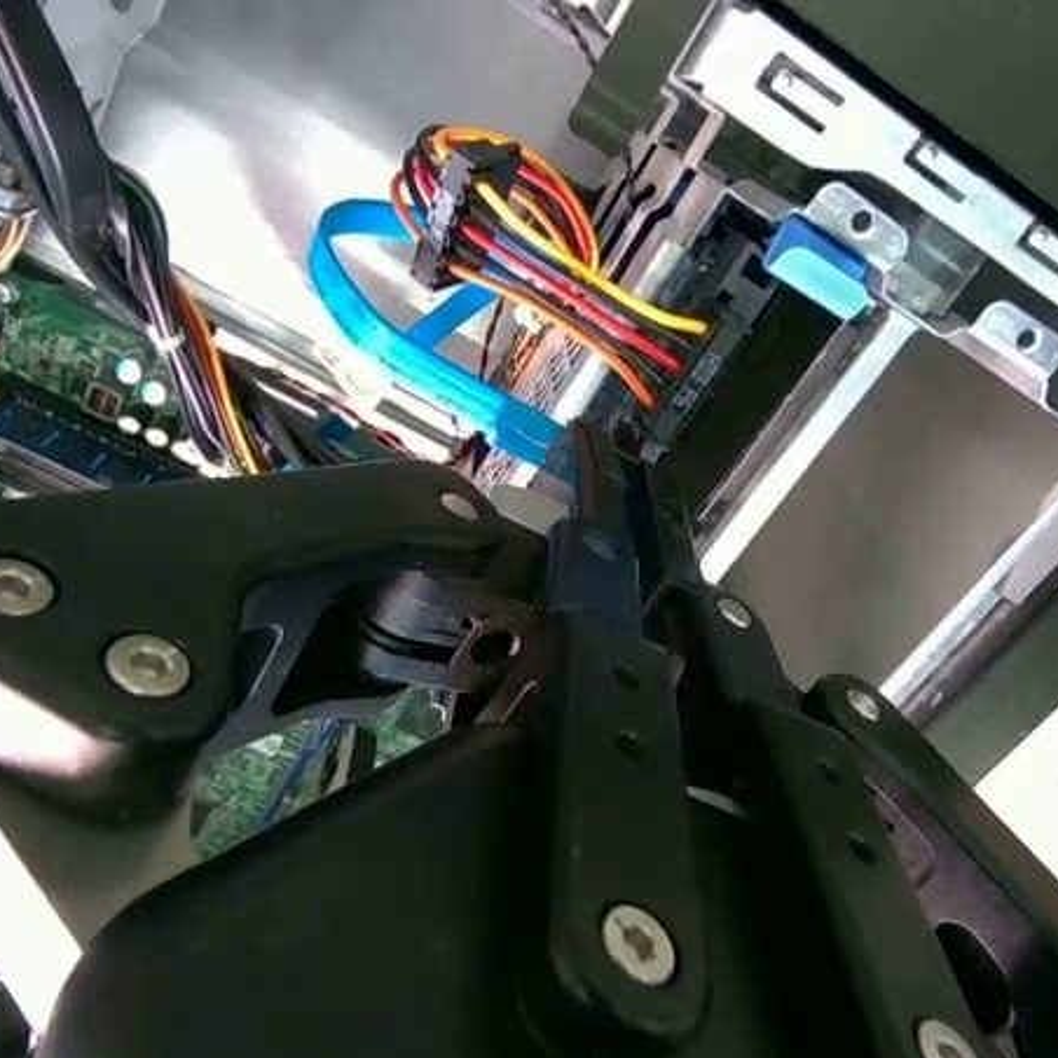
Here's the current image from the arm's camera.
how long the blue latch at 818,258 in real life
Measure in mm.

18 mm

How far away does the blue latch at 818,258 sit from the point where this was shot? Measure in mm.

142 mm

